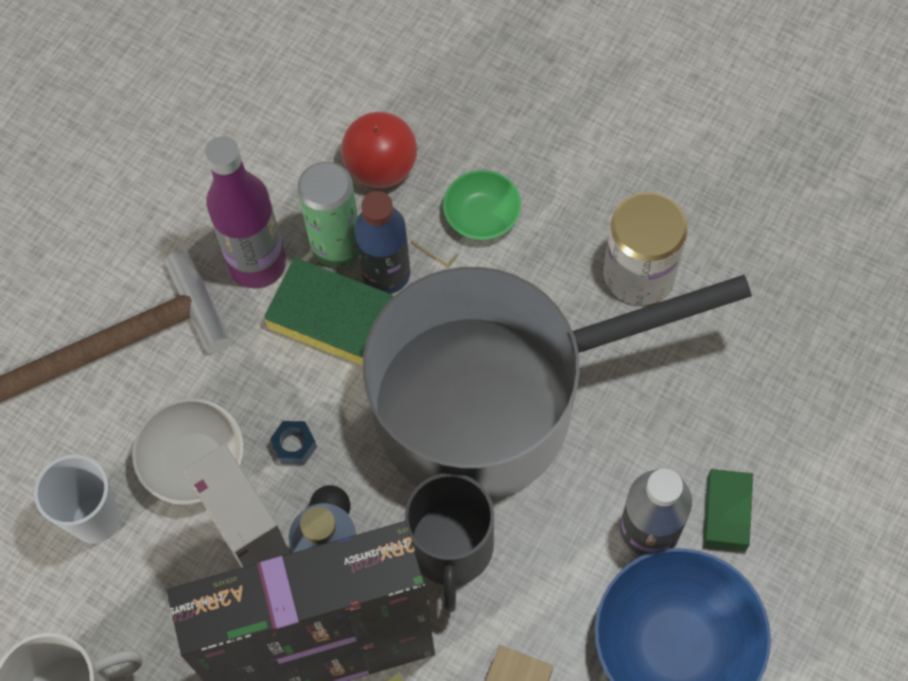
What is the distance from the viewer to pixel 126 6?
5.660ft

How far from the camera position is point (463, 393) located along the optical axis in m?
1.534

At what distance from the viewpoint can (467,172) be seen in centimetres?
160.8

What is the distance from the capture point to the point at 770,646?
1.385m

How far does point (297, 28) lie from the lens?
1.709 meters

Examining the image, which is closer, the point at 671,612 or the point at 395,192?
the point at 671,612

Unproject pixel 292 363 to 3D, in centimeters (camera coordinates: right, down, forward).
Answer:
(-16.2, 2.3, 155.5)

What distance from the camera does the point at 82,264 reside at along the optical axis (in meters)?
1.602

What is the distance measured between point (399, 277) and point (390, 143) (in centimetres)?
13.8

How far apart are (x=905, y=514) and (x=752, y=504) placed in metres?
0.146

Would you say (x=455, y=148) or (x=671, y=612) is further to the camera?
(x=455, y=148)

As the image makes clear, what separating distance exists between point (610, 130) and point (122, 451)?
1.996 feet

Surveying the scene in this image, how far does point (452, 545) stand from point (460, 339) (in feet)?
0.698

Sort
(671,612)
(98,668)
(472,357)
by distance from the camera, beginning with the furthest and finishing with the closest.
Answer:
(472,357)
(671,612)
(98,668)

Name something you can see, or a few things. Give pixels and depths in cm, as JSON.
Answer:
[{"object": "bottle", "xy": [382, 243], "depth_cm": 148.2}, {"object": "block", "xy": [728, 510], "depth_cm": 146.2}]

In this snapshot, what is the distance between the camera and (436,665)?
143.5cm

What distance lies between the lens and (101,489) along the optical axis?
1474mm

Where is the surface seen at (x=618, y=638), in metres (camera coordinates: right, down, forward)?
(0.151, 0.274, 1.425)
